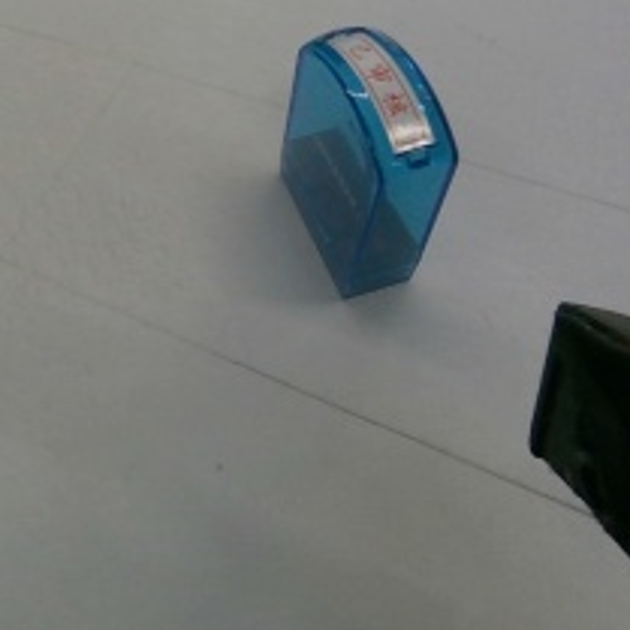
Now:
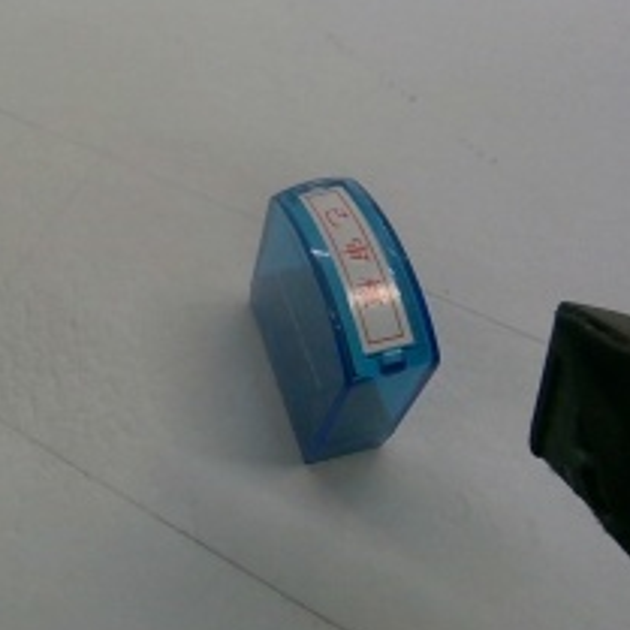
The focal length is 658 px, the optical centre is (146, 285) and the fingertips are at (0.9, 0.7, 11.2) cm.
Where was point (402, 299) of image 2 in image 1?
[423, 110]
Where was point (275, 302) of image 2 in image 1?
[307, 159]
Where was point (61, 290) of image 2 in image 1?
[108, 178]
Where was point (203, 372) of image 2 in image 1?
[243, 234]
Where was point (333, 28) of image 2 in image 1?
out of view
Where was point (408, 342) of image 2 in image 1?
[431, 142]
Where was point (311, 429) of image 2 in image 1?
[347, 257]
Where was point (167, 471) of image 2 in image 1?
[219, 316]
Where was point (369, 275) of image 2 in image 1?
[392, 91]
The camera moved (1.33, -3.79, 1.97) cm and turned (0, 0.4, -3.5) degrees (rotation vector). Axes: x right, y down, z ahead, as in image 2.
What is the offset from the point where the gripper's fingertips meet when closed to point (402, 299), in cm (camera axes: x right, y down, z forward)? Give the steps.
In image 1: (423, 110)
Lens distortion: small
With the camera's turn undone = (423, 110) rotated by (0, -0.4, 3.5) degrees = (428, 128)
Disparity in y = 128 - 299 = -171 px
Pixels from centre = 128 - 285 = -157 px
Depth = (focal length * move down - pixels from centre * move ahead) / disparity = (658 * (-3.79) - (-157) * 1.97) / (-171) = (-2493.82 - (-309.29)) / (-171) = -2184.53 / (-171) = 12.8 cm
Right of the camera = (x - centre x) * depth / focal length = (402 - 146) * 12.8 / 658 = 5.0 cm
Down from the camera = (y - centre y) * depth / focal length = (299 - 285) * 12.8 / 658 = 0.3 cm
From the fingertips = (right, down, depth) - fingertips = (5.0, 0.3, 12.8) - (0.9, 0.7, 11.2) = (4.1, -0.4, 1.6) cm
Would closing now pinch that exact spot? maybe
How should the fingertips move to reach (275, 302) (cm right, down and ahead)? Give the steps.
In image 1: (307, 159)
Lens distortion: small
With the camera's turn undone = (307, 159) rotated by (0, -0.4, 3.5) degrees = (310, 169)
Disparity in y = 169 - 302 = -133 px
Pixels from centre = 169 - 285 = -116 px
Depth = (focal length * move down - pixels from centre * move ahead) / disparity = (658 * (-3.79) - (-116) * 1.97) / (-133) = (-2493.82 - (-228.52)) / (-133) = -2265.3 / (-133) = 17.0 cm
Right of the camera = (x - centre x) * depth / focal length = (275 - 146) * 17.0 / 658 = 3.3 cm
Down from the camera = (y - centre y) * depth / focal length = (302 - 285) * 17.0 / 658 = 0.4 cm
From the fingertips = (right, down, depth) - fingertips = (3.3, 0.4, 17.0) - (0.9, 0.7, 11.2) = (2.4, -0.3, 5.8) cm
Would closing now pinch that exact spot? no
